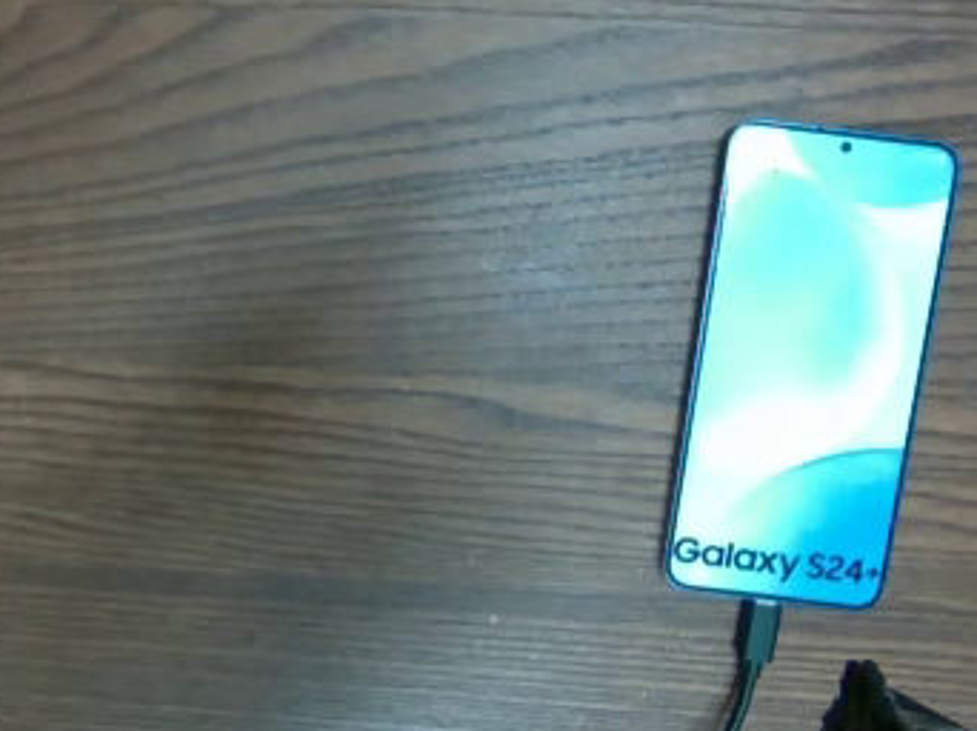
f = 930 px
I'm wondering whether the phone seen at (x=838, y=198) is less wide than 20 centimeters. Yes
